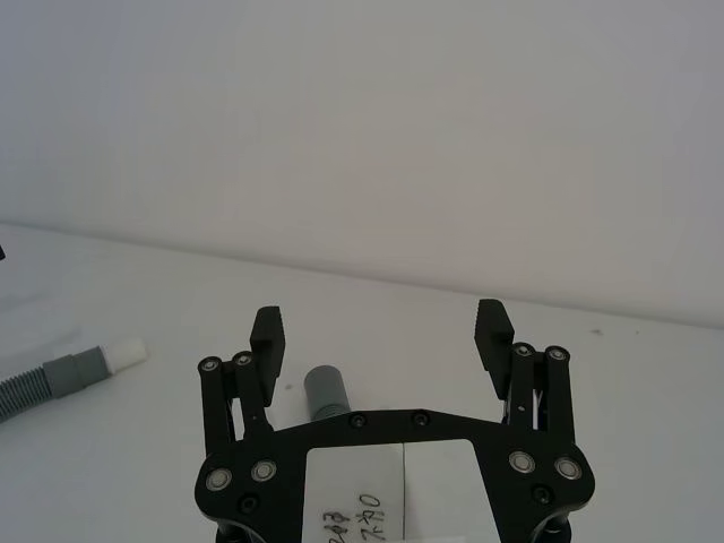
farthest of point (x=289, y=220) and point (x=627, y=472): point (x=289, y=220)
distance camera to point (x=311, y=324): 41.4 centimetres
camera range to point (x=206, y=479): 10.8 centimetres
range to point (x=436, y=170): 42.8 centimetres
